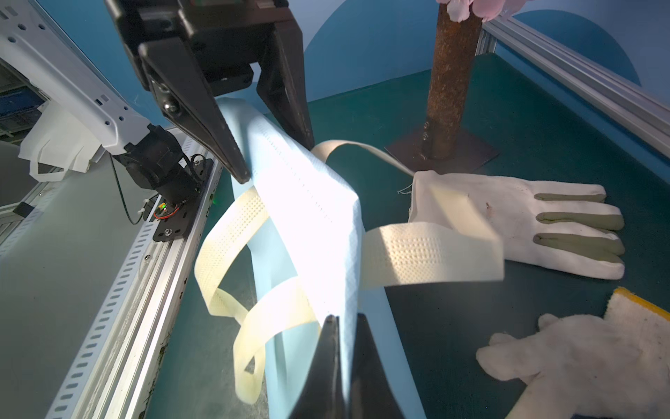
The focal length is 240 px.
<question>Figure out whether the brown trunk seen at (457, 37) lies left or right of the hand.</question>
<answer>Right.</answer>
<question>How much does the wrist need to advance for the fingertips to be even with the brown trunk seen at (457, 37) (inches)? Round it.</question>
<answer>Around 11 inches.</answer>
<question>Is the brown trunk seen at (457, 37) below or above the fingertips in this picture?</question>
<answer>Above.</answer>
